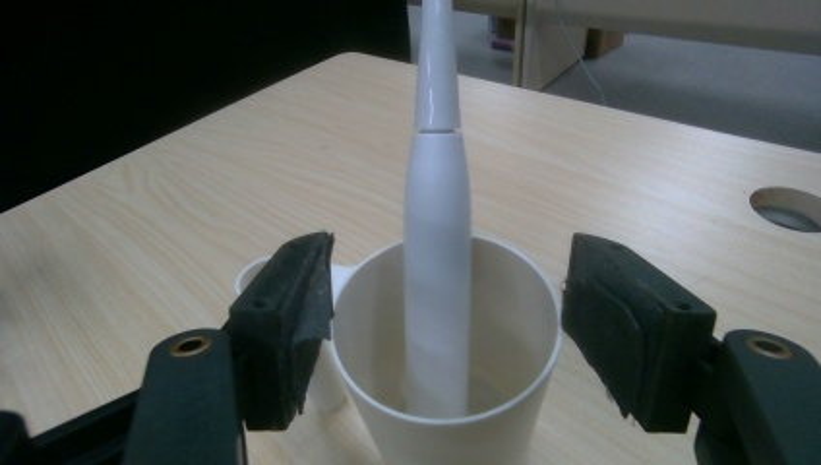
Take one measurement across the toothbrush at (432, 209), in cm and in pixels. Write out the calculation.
Physical size ~ 2.1 cm
Edge pixels: (405, 209), (469, 209)
Size in pixels = 469 - 405 = 64 px
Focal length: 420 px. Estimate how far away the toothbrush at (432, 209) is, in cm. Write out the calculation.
Depth = focal length * physical size / size in pixels = 420 * 2.1 / 64 = 13.8 cm
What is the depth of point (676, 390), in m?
0.069
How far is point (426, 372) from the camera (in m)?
0.153
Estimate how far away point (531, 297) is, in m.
0.155
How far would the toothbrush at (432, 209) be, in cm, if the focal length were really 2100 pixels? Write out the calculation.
Depth = focal length * physical size / size in pixels = 2100 * 2.1 / 64 = 68.9 cm
